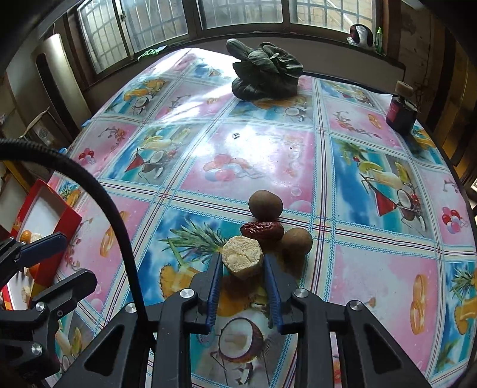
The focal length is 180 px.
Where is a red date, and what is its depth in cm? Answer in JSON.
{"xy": [270, 231], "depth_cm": 12.7}
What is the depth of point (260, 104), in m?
0.268
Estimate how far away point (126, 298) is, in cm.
12.1
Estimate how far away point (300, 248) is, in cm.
11.6
